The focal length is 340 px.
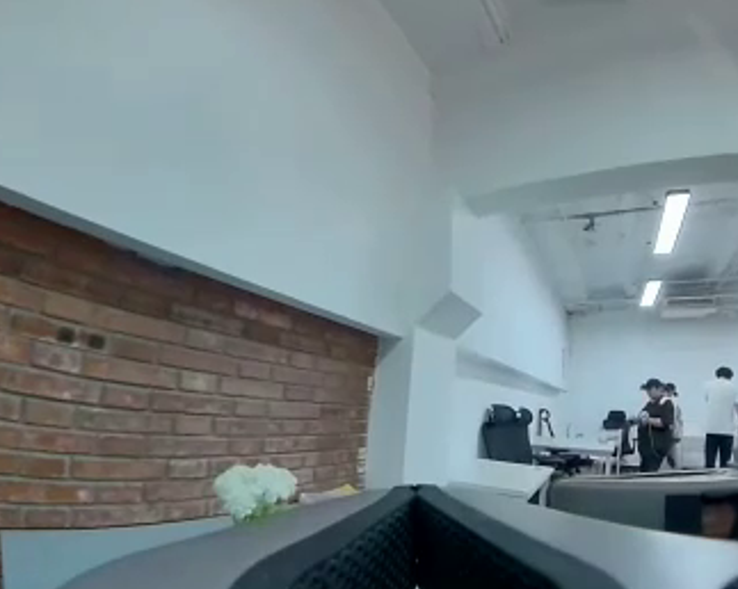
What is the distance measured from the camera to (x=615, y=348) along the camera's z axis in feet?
15.949

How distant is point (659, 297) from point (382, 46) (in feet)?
18.658

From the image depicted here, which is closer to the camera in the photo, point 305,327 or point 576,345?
point 305,327

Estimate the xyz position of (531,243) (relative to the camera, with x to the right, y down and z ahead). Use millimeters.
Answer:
(1870, -619, 3728)

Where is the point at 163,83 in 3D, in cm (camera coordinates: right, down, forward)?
(-51.7, -52.3, 73.7)

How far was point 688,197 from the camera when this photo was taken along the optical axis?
83.60 inches

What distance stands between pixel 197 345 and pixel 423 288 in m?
0.922

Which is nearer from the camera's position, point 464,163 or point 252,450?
point 252,450

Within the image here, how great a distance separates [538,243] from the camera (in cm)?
376.5

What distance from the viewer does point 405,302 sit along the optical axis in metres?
1.502

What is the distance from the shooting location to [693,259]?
348.7cm

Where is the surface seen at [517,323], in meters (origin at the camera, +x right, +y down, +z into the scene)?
(1.339, 0.252, 2.931)

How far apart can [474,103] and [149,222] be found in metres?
1.737

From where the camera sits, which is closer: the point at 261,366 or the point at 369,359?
the point at 261,366

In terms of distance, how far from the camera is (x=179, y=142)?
77.5cm

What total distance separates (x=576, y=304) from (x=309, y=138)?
221.54 inches

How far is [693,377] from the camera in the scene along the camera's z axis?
157.84 inches

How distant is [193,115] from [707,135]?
1.839 m

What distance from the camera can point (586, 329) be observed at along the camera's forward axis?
17.156 ft

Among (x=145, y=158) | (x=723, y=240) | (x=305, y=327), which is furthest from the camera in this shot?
(x=723, y=240)

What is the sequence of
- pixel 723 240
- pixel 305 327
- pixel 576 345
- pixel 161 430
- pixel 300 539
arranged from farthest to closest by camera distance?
1. pixel 576 345
2. pixel 723 240
3. pixel 305 327
4. pixel 161 430
5. pixel 300 539

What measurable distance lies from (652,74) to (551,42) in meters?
0.640

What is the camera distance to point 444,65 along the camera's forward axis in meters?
1.972
